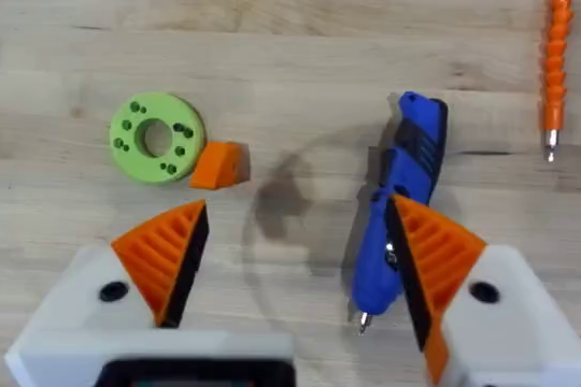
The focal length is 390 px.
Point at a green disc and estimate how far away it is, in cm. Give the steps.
Location: (150, 106)
Endpoints: (135, 177), (176, 96)
Size in pixels = sqrt((176 - 135)^2 + (177 - 96)^2) = 91 px
True size ≈ 8.7 cm
Distance = focal length * true size / size in pixels = 390 * 8.7 / 91 = 37.3 cm
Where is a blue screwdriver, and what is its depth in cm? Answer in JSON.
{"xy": [413, 159], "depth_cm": 34.4}
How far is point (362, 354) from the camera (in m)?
0.395
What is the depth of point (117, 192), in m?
0.400
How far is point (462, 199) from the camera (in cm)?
38.0
